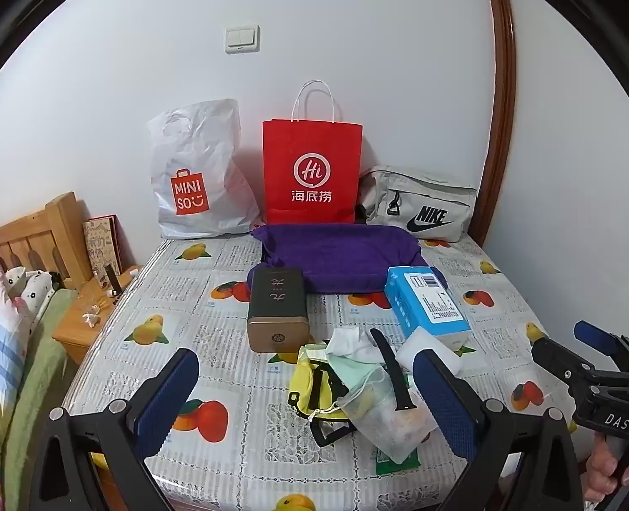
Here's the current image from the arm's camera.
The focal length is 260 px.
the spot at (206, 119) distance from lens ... 435 millimetres
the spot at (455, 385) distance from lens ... 73 millimetres
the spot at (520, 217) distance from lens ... 608 millimetres
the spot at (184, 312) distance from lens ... 382 millimetres
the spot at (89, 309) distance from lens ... 553 millimetres
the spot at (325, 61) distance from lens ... 541 millimetres
